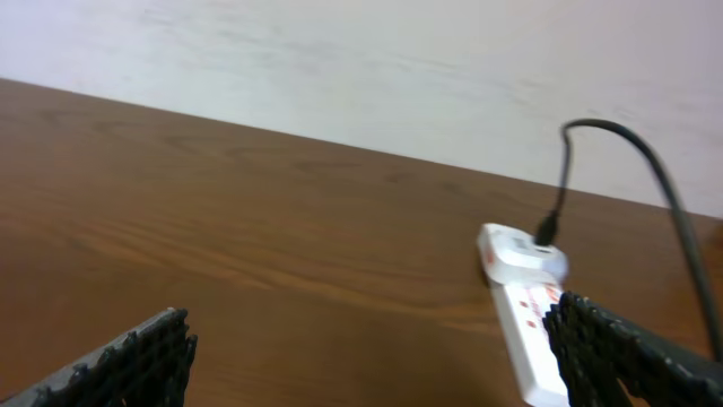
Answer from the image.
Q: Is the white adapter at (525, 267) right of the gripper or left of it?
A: right
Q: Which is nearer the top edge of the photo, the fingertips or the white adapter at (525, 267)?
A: the white adapter at (525, 267)
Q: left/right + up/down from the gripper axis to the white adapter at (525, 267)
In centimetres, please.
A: 14.5 right; 11.3 down
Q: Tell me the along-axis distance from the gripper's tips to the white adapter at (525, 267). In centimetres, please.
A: 19.6
